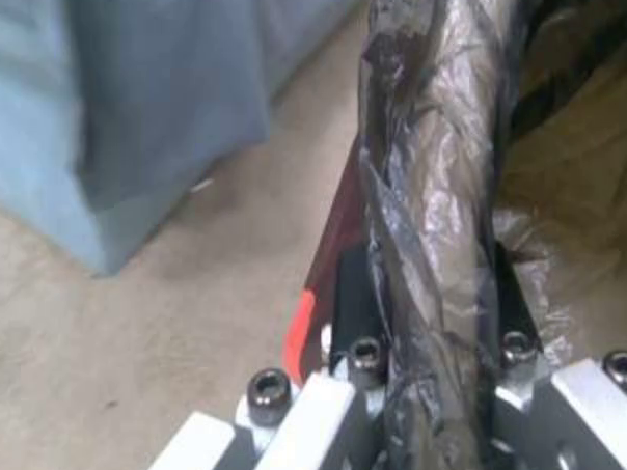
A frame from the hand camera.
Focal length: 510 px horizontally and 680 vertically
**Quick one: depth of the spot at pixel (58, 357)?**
about 40.5 cm

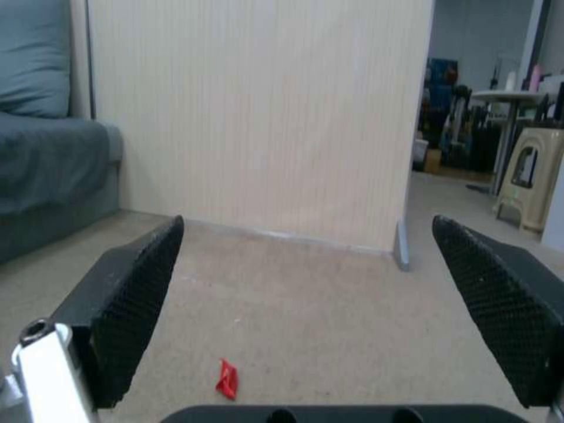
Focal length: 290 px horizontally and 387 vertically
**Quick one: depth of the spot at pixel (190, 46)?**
about 112.6 cm

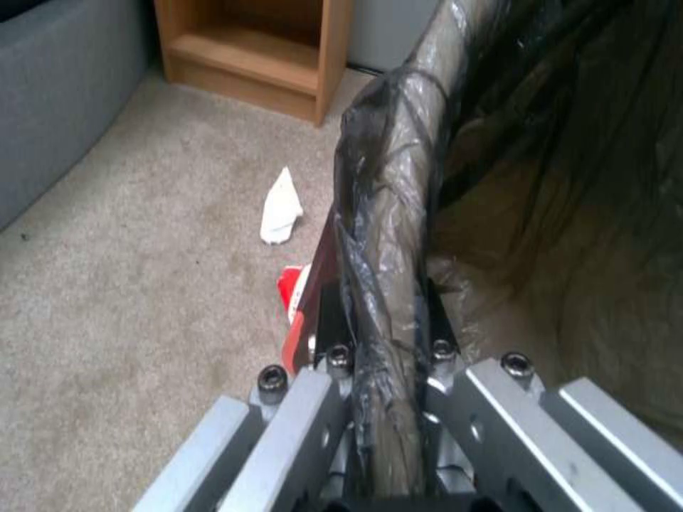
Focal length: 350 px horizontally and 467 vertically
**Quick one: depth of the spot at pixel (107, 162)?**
about 59.5 cm

